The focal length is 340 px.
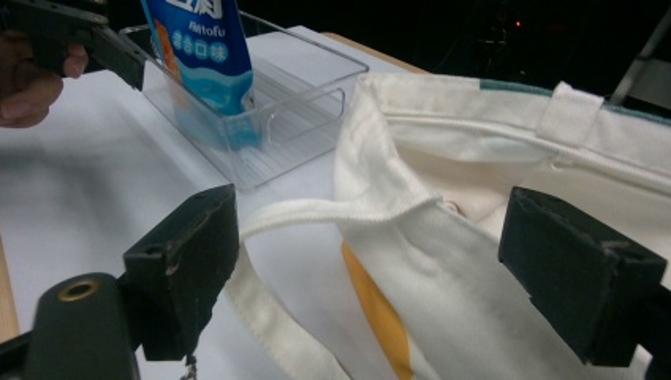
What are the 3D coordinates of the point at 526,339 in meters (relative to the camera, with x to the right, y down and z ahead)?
(0.066, 0.051, 0.118)

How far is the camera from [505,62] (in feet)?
5.953

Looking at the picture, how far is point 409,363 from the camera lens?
17.6cm

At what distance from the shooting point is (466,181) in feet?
0.821

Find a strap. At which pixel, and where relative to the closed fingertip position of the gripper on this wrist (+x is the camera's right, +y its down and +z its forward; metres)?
(317, 214), offset (-0.016, 0.002, 0.035)

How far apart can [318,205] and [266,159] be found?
7.76 inches

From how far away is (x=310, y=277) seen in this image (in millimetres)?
242

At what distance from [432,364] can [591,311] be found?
4.09 inches

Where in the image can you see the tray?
(301, 102)

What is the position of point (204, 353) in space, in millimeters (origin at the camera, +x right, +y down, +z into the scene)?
(-76, 96, 202)

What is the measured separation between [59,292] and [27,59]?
0.875 ft

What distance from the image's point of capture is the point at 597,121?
7.19 inches

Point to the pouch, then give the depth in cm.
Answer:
[201,48], 27.7 cm

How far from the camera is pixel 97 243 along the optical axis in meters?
0.262

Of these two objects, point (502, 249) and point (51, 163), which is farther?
point (51, 163)

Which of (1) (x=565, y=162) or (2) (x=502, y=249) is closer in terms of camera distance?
(2) (x=502, y=249)

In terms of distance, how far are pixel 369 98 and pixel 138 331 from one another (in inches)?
6.66

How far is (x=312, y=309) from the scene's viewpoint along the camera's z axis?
0.735 ft

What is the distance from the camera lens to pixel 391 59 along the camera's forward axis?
0.589 meters

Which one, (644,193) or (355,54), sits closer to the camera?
(644,193)
